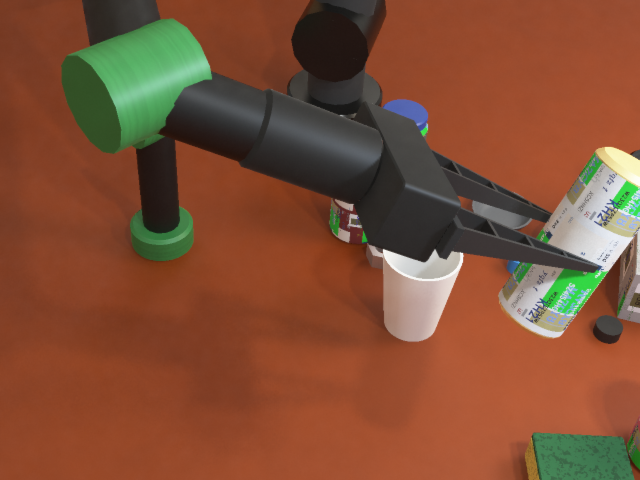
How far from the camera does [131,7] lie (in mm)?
531

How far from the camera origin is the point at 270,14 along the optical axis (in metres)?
1.571

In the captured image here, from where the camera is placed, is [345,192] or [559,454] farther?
[559,454]

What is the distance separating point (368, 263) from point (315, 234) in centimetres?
8.2

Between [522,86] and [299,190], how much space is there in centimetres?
44.9

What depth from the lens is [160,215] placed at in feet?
3.562

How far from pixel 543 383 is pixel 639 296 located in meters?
0.162

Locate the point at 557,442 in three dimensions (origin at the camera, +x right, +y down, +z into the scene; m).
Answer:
(0.236, 0.202, 0.911)

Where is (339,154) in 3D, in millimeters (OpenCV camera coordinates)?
(12, -50, 541)

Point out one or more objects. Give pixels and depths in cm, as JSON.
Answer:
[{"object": "cap", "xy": [607, 329], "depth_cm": 106.0}, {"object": "can", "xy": [581, 233], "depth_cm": 60.7}]

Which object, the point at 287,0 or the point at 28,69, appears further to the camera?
the point at 287,0

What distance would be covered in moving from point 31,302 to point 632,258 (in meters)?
0.707

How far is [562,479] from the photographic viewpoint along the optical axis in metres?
0.880

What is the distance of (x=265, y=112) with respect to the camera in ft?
1.727

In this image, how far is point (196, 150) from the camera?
1.283 m

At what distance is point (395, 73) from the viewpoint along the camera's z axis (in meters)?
1.458

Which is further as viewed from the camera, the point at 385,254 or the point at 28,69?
the point at 28,69

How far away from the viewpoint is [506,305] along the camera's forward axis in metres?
0.648
